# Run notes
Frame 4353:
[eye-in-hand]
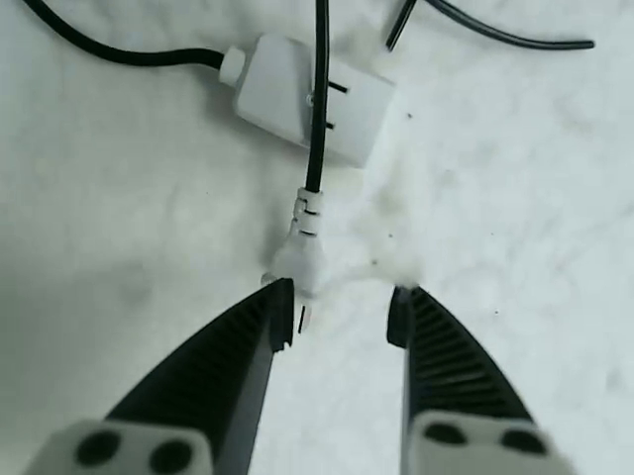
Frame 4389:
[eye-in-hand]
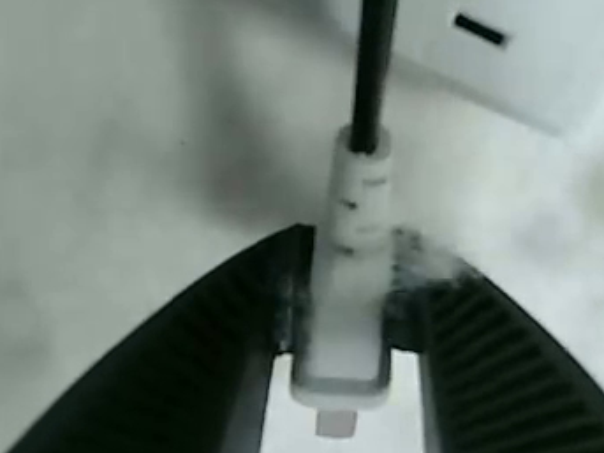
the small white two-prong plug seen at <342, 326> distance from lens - 12 centimetres
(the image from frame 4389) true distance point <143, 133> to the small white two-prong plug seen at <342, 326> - 4 centimetres
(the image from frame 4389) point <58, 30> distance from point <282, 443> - 8 centimetres
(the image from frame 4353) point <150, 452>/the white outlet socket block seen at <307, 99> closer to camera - Point <150, 452>
